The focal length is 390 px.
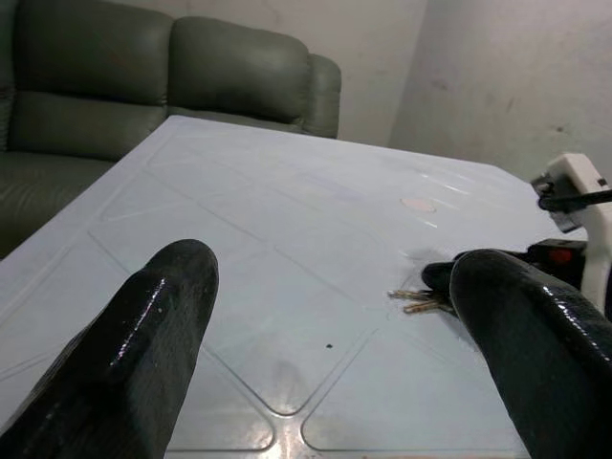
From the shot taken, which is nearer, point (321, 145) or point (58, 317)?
point (58, 317)

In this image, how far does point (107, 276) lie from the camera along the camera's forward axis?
0.842 feet

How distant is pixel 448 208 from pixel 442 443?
0.414 meters

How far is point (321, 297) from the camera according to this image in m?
0.282

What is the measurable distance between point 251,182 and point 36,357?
0.338 metres

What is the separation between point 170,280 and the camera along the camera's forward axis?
7.6 cm

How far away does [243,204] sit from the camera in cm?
42.5

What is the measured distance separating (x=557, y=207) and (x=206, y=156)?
1.499ft

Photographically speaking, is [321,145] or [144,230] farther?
[321,145]

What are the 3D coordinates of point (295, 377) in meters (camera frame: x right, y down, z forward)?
(-0.008, 0.080, 0.208)

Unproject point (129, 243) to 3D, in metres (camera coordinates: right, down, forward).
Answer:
(-0.140, 0.012, 0.301)

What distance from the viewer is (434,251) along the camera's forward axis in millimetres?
403

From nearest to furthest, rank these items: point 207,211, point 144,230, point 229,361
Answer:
point 229,361
point 144,230
point 207,211

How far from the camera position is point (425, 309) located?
29.4cm

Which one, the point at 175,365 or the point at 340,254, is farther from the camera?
the point at 340,254

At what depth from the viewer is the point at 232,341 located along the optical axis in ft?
0.729

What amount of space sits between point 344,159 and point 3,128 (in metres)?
1.222

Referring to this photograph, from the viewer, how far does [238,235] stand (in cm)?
35.0

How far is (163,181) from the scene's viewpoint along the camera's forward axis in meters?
0.441

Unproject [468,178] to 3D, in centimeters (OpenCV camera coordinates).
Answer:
(31.1, -9.9, 76.2)

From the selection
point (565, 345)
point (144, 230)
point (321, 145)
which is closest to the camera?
point (565, 345)

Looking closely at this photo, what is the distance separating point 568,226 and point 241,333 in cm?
22.3

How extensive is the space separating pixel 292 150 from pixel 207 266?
635 millimetres
